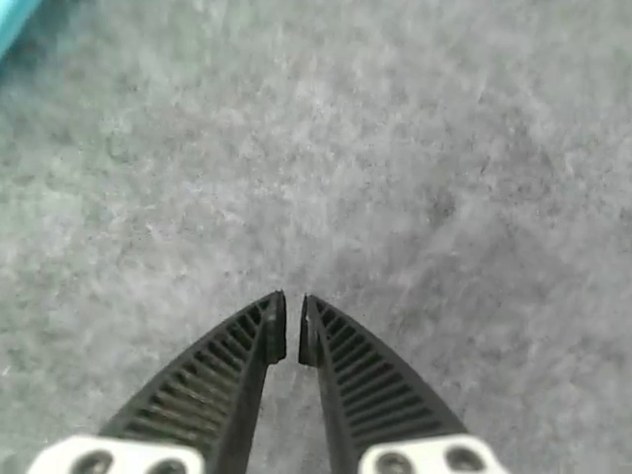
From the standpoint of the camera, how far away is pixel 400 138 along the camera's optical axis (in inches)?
6.49

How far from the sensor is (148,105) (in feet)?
0.499

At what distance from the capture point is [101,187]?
143 millimetres

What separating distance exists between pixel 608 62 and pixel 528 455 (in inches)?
6.32

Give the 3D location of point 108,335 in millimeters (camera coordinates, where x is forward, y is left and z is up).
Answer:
(135, 66, -29)

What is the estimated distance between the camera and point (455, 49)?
17.7cm

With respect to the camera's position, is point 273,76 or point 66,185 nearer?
point 66,185

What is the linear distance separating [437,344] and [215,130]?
105 mm

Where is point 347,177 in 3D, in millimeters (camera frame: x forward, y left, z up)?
(158, -8, 21)

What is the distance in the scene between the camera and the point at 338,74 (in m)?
0.166

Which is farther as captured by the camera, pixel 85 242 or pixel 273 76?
pixel 273 76

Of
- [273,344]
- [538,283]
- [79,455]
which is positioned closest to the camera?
[79,455]

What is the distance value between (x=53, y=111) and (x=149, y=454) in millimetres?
124

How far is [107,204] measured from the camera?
0.142m

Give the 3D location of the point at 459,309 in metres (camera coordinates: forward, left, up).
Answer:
(0.154, -0.046, -0.025)

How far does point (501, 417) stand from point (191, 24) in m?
0.174

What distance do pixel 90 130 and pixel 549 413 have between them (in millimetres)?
181

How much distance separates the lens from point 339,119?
0.162 meters

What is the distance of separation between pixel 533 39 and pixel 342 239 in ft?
0.389

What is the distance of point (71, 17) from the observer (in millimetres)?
153

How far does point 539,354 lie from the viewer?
0.512 ft

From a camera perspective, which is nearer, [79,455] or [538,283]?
[79,455]

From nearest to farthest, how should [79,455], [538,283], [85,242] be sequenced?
[79,455] < [85,242] < [538,283]
